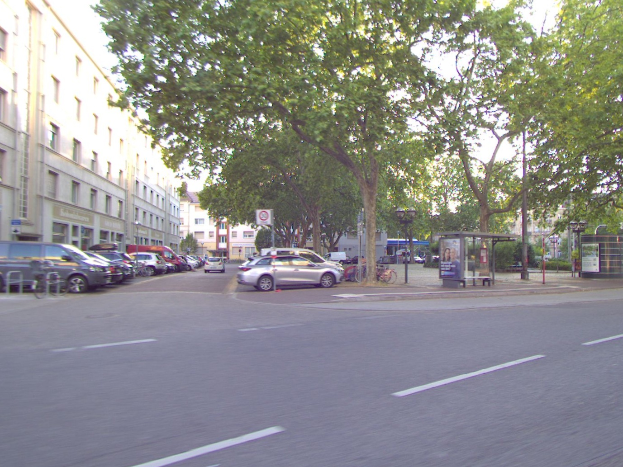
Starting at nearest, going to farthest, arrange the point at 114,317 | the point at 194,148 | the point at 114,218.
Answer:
the point at 114,317 < the point at 194,148 < the point at 114,218

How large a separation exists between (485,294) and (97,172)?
3435cm

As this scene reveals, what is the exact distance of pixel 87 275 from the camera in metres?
18.1

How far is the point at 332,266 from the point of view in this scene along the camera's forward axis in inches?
755

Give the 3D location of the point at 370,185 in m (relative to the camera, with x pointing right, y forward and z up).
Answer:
(2.87, 21.30, 2.19)

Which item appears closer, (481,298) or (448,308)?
(448,308)

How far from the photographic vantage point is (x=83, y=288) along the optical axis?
17.7 metres

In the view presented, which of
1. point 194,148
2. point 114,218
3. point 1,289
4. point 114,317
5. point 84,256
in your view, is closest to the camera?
point 114,317

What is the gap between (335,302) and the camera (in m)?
12.2

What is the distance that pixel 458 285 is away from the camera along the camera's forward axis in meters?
17.9

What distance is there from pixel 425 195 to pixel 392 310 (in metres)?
69.1

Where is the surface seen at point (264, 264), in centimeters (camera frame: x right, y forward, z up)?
(-186, 1817, -122)

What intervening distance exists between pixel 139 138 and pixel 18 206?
28854 mm

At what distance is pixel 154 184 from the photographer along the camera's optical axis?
6222 centimetres

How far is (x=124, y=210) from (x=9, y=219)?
24.7 metres

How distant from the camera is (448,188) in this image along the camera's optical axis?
74.1 meters

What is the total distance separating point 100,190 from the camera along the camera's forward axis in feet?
130

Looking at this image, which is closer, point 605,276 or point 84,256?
point 84,256

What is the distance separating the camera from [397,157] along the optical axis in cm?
3562

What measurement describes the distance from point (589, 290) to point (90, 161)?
37.1 meters

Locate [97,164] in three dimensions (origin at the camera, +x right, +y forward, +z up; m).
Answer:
(-18.16, 38.82, 5.66)

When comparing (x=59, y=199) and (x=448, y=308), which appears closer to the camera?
(x=448, y=308)

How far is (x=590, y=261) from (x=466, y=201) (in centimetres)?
4370
